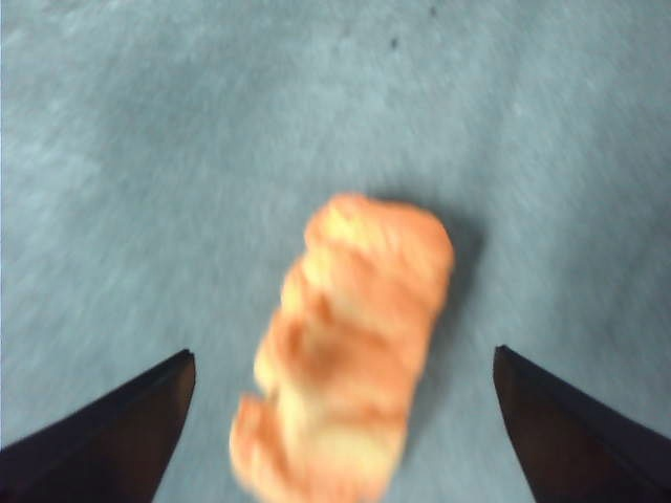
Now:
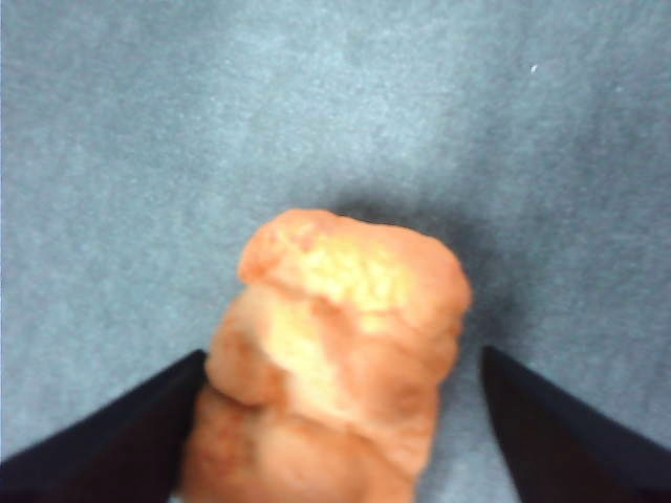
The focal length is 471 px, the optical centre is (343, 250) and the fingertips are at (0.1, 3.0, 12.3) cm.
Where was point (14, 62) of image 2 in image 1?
[164, 107]
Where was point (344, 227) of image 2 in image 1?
[373, 206]
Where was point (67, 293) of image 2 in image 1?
[189, 262]
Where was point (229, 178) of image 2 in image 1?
[301, 185]
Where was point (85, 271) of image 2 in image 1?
[202, 247]
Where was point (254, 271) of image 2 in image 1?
[315, 238]
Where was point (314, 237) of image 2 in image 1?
[353, 212]
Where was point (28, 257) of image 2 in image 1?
[165, 237]
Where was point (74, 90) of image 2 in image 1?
[203, 126]
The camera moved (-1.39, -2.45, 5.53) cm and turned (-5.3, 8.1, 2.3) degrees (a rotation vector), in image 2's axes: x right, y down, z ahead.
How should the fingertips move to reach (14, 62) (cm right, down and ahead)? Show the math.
Match in image 1: (164, 107)
Lens distortion: small
With the camera's turn undone = (164, 107) rotated by (5.3, -8.1, -2.3) degrees = (68, 55)
Parallax in x = 68 - 14 = 54 px
Pixels from centre = 68 - 343 = -275 px
Depth = (focal length × move right - pixels from centre × move ahead) / parallax = (471 × (-1.39) - (-275) × 5.53) / 54 = (-654.69 - (-1520.75)) / 54 = 866.06 / 54 = 16.0 cm
Right of the camera = (x - centre x) × depth / focal length = (14 - 343) × 16.0 / 471 = -11.2 cm
Down from the camera = (y - centre y) × depth / focal length = (62 - 250) × 16.0 / 471 = -6.4 cm
From the fingertips = (right, down, depth) - fingertips = (-11.2, -6.4, 16.0) - (0.1, 3.0, 12.3) = (-11.3, -9.4, 3.7) cm
Would closing now pinch that exact spot? no
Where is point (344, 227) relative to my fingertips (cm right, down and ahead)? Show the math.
Match in image 1: (373, 206)
Lens distortion: small
With the camera's turn undone = (373, 206) rotated by (5.3, -8.1, -2.3) degrees = (304, 162)
Parallax in y = 162 - 227 = -65 px
Pixels from centre = 162 - 250 = -88 px
Depth = (focal length × move down - pixels from centre × move ahead) / parallax = (471 × (-2.45) - (-88) × 5.53) / (-65) = (-1153.95 - (-486.64)) / (-65) = -667.31 / (-65) = 10.3 cm
Right of the camera = (x - centre x) × depth / focal length = (344 - 343) × 10.3 / 471 = 0.0 cm
Down from the camera = (y - centre y) × depth / focal length = (227 - 250) × 10.3 / 471 = -0.5 cm
From the fingertips = (right, down, depth) - fingertips = (0.0, -0.5, 10.3) - (0.1, 3.0, 12.3) = (-0.1, -3.5, -2.0) cm
Would closing now pinch that exact spot? no
